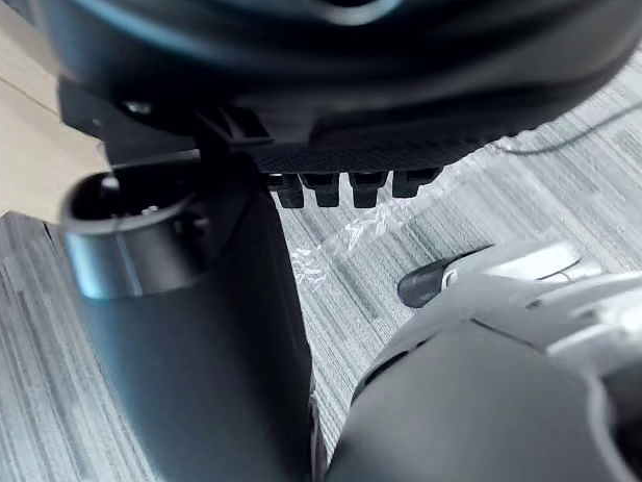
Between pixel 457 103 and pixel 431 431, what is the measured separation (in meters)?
0.124

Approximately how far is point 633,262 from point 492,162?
0.275 metres

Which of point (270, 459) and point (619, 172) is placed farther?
point (619, 172)

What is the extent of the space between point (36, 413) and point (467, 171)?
101.5 cm

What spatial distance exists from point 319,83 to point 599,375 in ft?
0.461

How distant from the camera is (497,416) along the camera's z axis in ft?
0.380

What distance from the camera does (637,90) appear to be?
543 millimetres

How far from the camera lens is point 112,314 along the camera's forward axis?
0.162 ft

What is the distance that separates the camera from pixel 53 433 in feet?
2.175

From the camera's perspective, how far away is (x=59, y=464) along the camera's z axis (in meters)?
0.646

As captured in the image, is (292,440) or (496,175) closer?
(292,440)

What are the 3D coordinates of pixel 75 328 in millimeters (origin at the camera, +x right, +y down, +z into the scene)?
(-532, 190, 704)

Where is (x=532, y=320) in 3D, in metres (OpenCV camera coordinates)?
(0.111, 0.041, 0.161)

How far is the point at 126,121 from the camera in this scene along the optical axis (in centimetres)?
5.2

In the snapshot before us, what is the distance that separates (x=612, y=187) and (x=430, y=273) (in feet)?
1.169

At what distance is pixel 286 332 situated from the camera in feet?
0.229

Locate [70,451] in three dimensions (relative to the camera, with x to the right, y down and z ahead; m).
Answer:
(-0.509, 0.427, 0.647)

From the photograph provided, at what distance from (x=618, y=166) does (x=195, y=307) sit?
729 mm

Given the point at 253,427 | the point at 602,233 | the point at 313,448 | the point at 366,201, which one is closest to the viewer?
the point at 253,427

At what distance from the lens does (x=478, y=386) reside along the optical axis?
134 millimetres

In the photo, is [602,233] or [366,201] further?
[602,233]

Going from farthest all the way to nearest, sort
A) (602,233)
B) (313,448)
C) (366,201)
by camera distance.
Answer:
(602,233)
(366,201)
(313,448)

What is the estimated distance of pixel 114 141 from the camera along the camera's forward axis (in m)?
0.053
